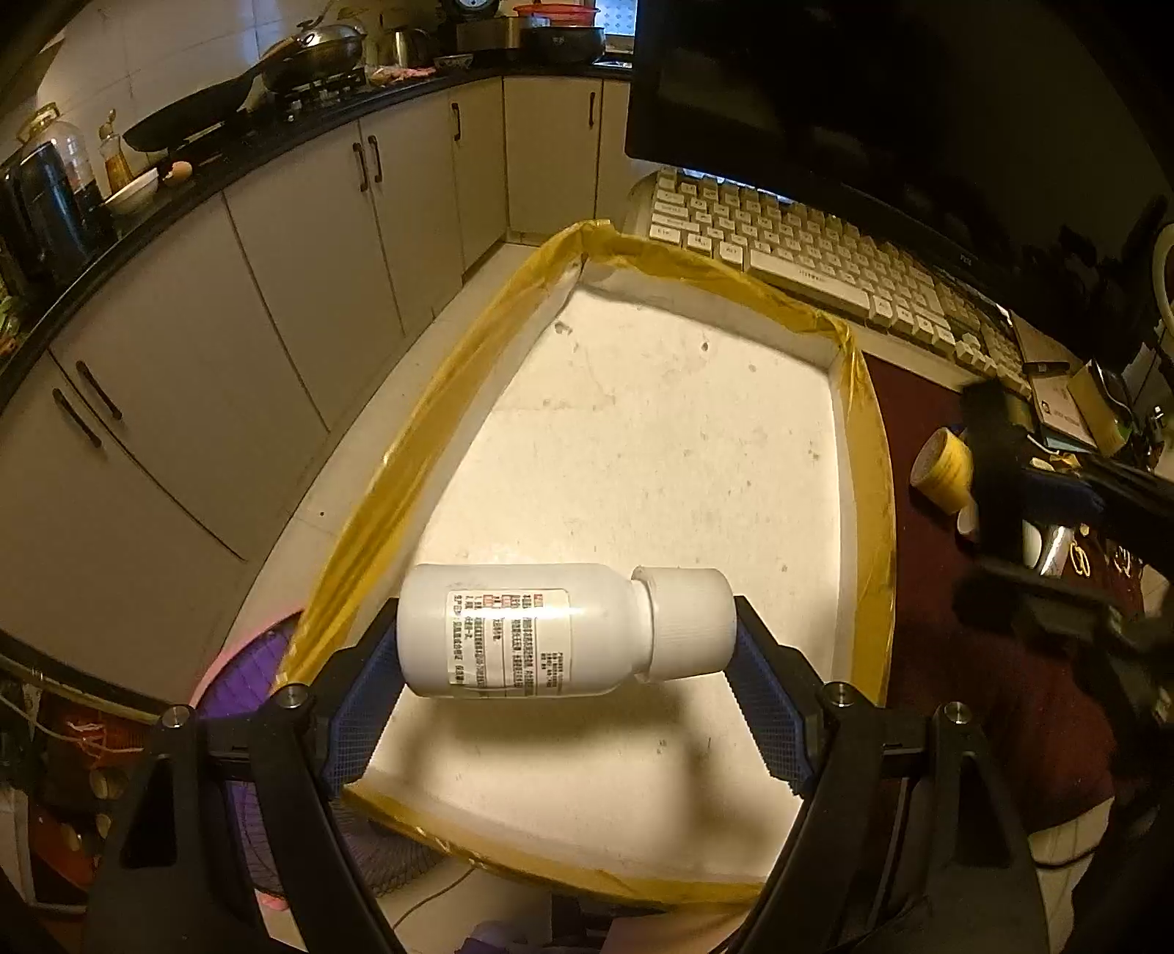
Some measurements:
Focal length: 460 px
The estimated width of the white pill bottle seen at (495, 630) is thirty-one millimetres.
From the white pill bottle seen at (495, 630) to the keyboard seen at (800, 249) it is three hundred fifty millimetres.
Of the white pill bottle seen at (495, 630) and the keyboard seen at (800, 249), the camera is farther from the keyboard.
